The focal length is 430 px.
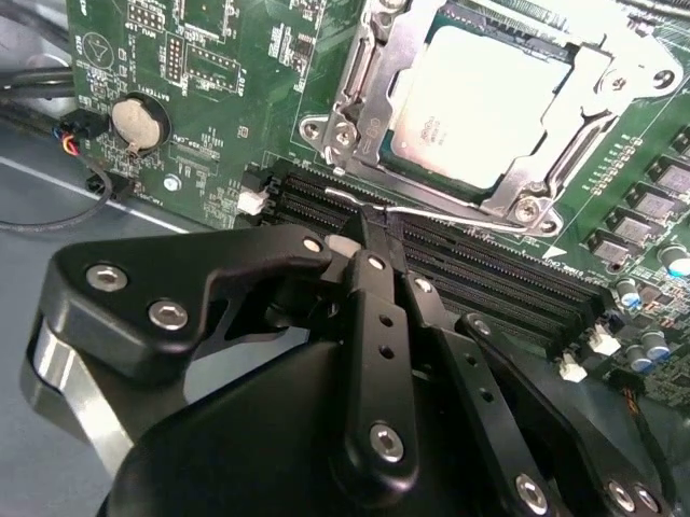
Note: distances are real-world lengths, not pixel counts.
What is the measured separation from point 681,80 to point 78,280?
159 millimetres

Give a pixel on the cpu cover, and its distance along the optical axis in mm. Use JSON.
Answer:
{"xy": [390, 67], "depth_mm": 131}

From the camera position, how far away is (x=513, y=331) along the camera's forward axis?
0.189 m

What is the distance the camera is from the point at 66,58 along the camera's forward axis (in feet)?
0.580

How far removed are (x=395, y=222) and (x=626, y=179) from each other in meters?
0.079

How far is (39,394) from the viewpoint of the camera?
7.4 cm

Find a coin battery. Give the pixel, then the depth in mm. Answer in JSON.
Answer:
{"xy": [140, 121], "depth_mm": 163}

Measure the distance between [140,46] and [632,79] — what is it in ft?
0.526

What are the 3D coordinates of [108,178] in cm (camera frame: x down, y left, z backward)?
(-3.2, 9.6, -17.3)

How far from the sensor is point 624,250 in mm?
150

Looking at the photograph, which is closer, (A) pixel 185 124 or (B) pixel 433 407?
(B) pixel 433 407

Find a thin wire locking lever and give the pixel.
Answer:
(452, 220)

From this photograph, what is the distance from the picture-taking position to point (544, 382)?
103 mm

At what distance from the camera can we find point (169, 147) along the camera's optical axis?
17.5cm

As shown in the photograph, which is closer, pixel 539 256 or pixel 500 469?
pixel 500 469

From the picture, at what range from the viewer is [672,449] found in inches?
7.09

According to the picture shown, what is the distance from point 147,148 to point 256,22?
2.67 inches

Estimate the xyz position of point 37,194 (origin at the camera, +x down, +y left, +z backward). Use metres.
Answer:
(-0.027, 0.131, -0.181)

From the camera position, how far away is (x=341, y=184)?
166 mm

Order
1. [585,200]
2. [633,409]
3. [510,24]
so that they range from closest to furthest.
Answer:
[510,24]
[585,200]
[633,409]
